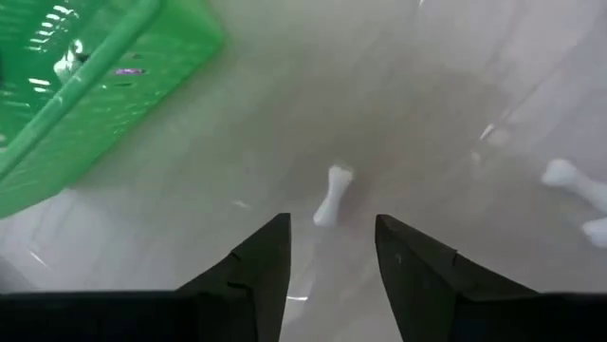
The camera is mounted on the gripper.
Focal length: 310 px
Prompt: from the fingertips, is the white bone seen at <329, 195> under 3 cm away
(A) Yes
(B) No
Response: (A) Yes

